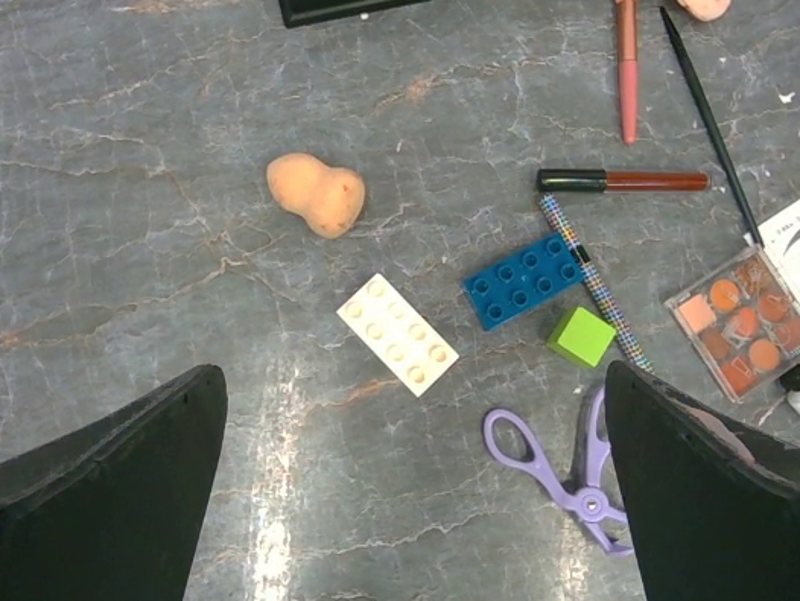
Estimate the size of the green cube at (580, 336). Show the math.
Real size ≈ 2.9 cm
Endpoints: (558, 323), (605, 352)
Size in pixels = √((605 - 558)² + (352 - 323)²) = 55 px
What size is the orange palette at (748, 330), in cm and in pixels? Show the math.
Real size ≈ 6.9 cm
Endpoints: (712, 274), (778, 375)
Size in pixels = √((778 - 712)² + (375 - 274)²) = 121 px
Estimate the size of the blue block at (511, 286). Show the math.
Real size ≈ 6.2 cm
Endpoints: (475, 306), (571, 256)
Size in pixels = √((571 - 475)² + (306 - 256)²) = 108 px
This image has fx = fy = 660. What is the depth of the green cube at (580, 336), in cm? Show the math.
Depth = focal length × real size / size in pixels = 660 × 2.9 / 55 = 34.8 cm
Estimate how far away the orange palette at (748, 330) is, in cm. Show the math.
Depth = focal length × real size / size in pixels = 660 × 6.9 / 121 = 37.6 cm
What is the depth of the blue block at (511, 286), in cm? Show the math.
Depth = focal length × real size / size in pixels = 660 × 6.2 / 108 = 37.9 cm
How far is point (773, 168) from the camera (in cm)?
40.1
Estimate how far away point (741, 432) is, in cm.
10.1
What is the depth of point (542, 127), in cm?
39.4
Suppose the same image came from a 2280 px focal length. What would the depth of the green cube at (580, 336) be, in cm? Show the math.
Depth = focal length × real size / size in pixels = 2280 × 2.9 / 55 = 120.2 cm
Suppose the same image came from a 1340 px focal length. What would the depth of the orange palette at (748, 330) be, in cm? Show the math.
Depth = focal length × real size / size in pixels = 1340 × 6.9 / 121 = 76.4 cm
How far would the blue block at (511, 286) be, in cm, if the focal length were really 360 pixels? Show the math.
Depth = focal length × real size / size in pixels = 360 × 6.2 / 108 = 20.7 cm
